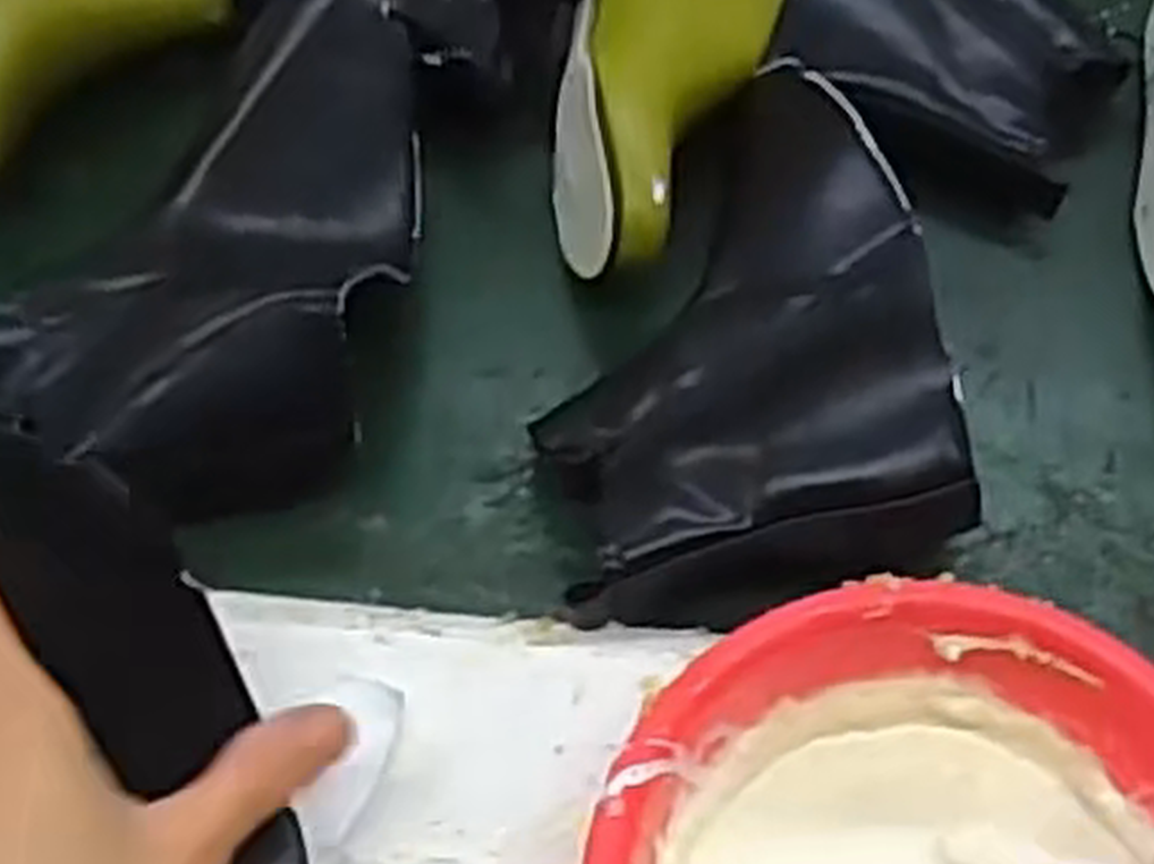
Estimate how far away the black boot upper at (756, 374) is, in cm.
57.9
